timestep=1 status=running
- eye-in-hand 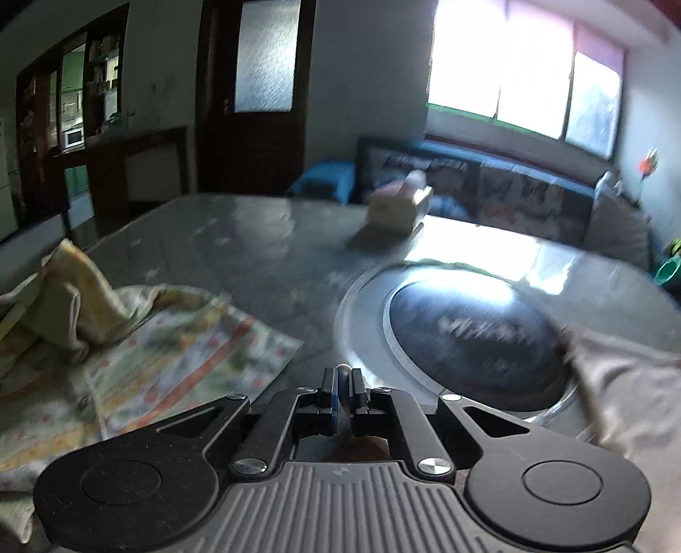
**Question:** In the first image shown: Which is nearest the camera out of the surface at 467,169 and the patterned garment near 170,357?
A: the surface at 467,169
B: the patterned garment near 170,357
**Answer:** B

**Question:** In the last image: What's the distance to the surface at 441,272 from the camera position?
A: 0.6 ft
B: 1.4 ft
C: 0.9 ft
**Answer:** B

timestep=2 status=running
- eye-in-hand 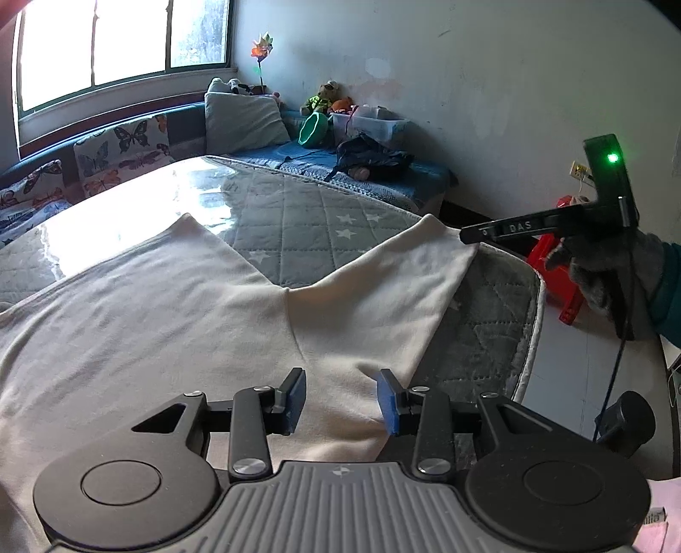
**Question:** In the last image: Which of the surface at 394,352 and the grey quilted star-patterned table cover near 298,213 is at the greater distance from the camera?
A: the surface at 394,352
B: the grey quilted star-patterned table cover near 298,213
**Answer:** B

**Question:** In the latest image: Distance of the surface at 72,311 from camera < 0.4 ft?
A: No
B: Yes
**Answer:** A

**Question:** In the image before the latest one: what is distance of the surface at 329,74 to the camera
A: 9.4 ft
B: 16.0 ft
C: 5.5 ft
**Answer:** C

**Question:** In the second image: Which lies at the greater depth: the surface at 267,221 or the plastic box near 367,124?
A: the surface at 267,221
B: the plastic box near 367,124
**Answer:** B

